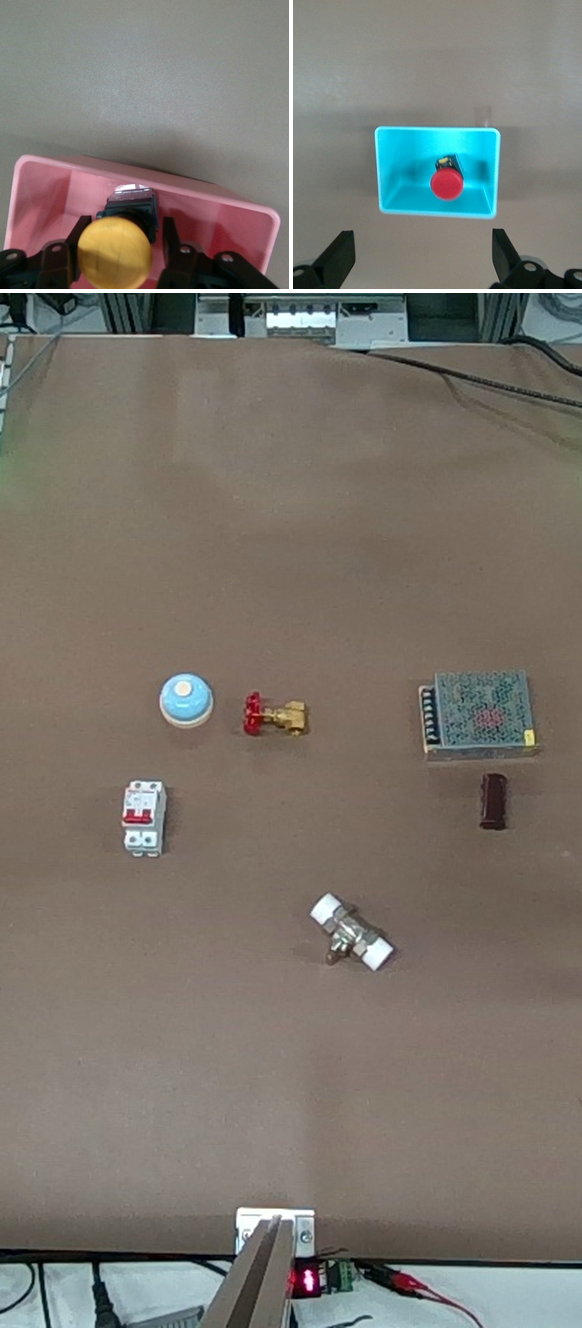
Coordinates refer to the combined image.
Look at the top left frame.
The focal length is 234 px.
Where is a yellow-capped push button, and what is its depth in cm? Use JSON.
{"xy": [114, 251], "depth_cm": 11.3}
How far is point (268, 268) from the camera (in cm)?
19.7
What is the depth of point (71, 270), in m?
0.12
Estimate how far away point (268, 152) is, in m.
0.19
